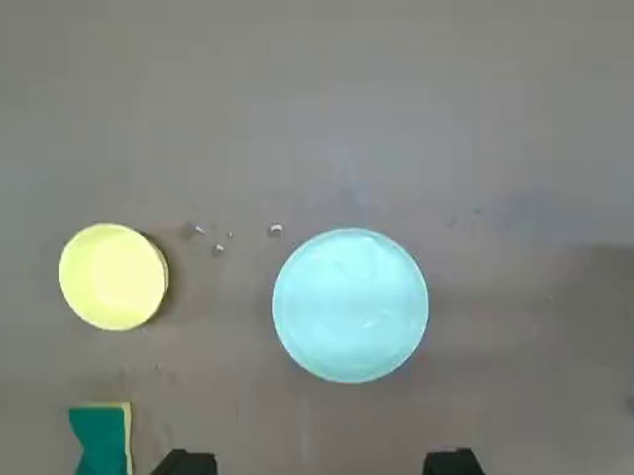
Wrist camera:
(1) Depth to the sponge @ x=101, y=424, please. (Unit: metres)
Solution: Roughly 0.613 m.
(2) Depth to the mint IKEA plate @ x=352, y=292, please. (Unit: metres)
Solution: Roughly 0.587 m.
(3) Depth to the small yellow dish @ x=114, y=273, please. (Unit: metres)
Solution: Roughly 0.579 m.
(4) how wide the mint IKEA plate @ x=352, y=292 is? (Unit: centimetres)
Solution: 18.5 cm, roughly.
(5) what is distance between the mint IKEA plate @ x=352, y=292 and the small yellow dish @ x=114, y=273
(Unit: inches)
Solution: I'd say 11.2 in.
